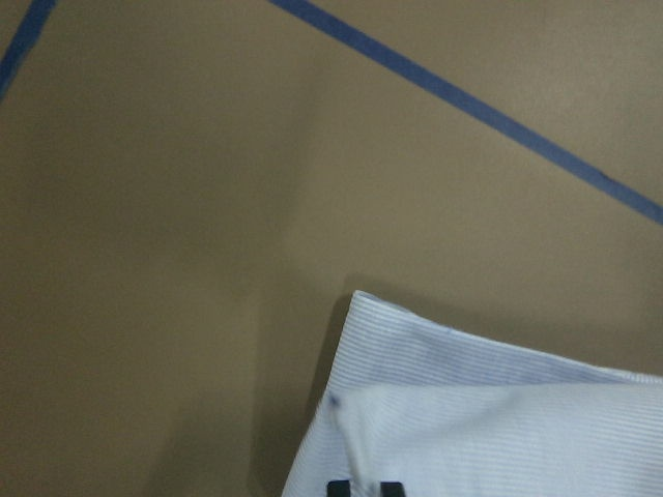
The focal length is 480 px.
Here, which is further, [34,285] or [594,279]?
[594,279]

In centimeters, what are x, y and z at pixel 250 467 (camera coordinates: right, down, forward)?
(-4.1, 10.9, 24.4)

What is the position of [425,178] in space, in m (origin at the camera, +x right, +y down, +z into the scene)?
(0.050, -0.039, 0.256)

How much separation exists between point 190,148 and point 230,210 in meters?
0.04

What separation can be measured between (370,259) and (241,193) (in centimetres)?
7.4

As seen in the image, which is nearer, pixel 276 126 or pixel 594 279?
pixel 276 126

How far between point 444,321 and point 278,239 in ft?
0.33

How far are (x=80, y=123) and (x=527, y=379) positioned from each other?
0.26 m

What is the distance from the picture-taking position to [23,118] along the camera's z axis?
224 millimetres

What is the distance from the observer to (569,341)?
0.27 metres

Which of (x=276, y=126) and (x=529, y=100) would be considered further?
(x=529, y=100)

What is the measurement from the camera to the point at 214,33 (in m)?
0.24

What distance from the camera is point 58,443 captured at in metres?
0.23

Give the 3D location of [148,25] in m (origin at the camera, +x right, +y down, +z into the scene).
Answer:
(-0.088, -0.109, 0.232)

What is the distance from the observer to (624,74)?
0.902ft

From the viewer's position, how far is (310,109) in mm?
245

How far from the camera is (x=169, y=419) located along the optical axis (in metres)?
0.24

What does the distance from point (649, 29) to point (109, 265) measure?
1.061 ft

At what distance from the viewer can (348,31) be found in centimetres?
24.8

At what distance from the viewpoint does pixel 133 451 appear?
0.23m

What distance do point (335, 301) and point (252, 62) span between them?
0.13 m
